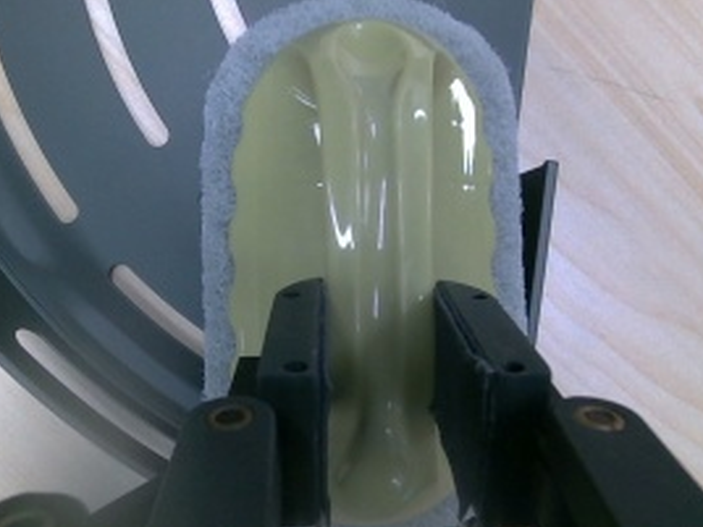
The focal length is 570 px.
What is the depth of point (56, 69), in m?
0.19
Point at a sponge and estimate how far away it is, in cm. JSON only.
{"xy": [360, 200], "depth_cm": 10.0}
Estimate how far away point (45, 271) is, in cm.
19.3
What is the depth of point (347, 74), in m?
0.10
